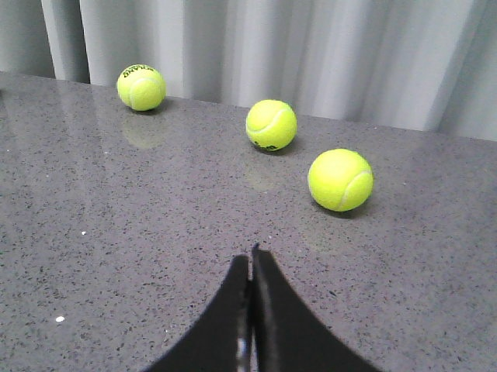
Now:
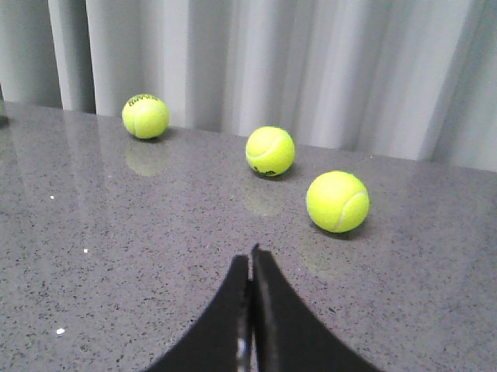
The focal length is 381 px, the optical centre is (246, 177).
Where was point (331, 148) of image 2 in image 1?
[335, 119]
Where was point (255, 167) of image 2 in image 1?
[256, 142]
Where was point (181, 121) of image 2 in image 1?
[179, 91]
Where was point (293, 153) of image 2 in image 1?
[295, 127]
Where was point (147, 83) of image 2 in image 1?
[143, 51]
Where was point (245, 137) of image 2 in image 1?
[245, 108]
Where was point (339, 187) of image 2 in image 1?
[342, 165]
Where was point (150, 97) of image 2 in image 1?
[145, 67]
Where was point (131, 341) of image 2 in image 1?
[131, 328]
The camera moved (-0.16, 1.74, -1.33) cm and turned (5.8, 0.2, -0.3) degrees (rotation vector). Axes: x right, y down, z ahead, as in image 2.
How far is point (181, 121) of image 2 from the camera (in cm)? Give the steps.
Match in image 1: (179, 91)
Lens distortion: small
With the camera's turn undone = (179, 91) rotated by (-5.8, -0.2, 0.3) degrees = (179, 130)
Disparity in y = 130 - 121 = 9 px, too small to triangulate
Estimated depth ~ 65.4 cm
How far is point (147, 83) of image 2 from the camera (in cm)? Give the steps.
Match in image 1: (143, 51)
Lens distortion: small
With the camera's turn undone = (143, 51) rotated by (-5.8, -0.2, 0.3) degrees = (145, 92)
Disparity in y = 92 - 83 = 9 px, too small to triangulate
Estimated depth ~ 66.4 cm
